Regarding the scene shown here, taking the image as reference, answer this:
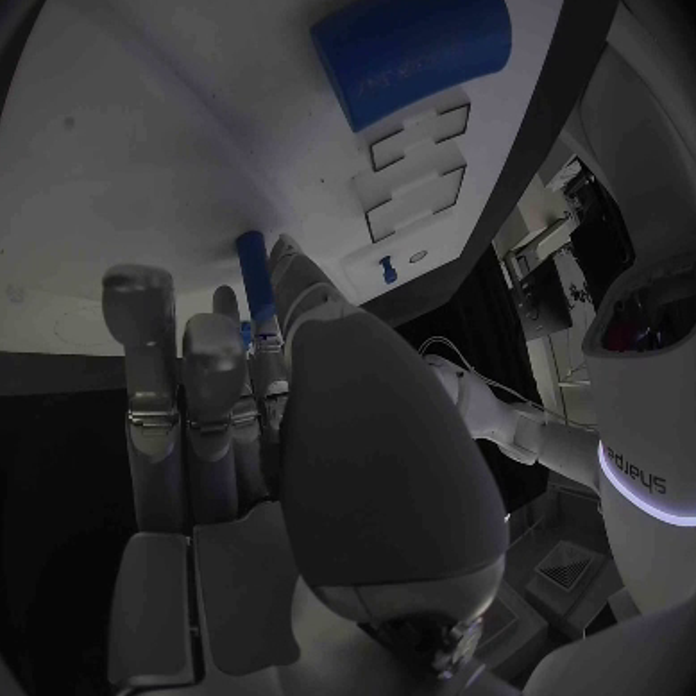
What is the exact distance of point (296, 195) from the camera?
4.78 inches

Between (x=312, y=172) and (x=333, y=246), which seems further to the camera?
(x=333, y=246)

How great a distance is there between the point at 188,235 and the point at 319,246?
101 millimetres

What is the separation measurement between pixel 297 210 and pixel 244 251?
4.0cm

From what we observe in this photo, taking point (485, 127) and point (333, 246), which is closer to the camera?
point (485, 127)

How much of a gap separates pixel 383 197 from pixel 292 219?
5.2cm

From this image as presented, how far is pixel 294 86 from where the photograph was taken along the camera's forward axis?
6.8 cm

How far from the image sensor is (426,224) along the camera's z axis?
0.198 meters

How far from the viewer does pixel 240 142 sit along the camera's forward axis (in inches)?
2.95

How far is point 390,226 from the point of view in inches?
6.11

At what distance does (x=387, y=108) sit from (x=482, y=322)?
61.10 inches

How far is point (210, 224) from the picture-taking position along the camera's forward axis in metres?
0.095

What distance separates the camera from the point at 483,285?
4.484ft

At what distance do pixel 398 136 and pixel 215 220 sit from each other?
0.092 meters

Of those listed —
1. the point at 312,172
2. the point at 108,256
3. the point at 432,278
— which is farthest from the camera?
the point at 432,278

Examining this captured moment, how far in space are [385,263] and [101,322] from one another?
0.249 metres

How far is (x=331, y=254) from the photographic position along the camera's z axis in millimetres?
196

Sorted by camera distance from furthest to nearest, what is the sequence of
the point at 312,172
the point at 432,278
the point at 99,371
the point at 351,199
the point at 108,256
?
the point at 432,278 → the point at 99,371 → the point at 351,199 → the point at 312,172 → the point at 108,256

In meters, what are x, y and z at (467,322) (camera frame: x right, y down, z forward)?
(0.741, -0.124, 1.398)

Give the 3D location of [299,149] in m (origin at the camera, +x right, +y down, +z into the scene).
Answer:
(-0.020, -0.074, 0.095)

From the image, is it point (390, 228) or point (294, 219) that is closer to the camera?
point (294, 219)

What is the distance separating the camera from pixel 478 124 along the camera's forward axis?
4.52 inches

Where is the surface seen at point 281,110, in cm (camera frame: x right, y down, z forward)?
(-2.3, -7.5, 7.4)
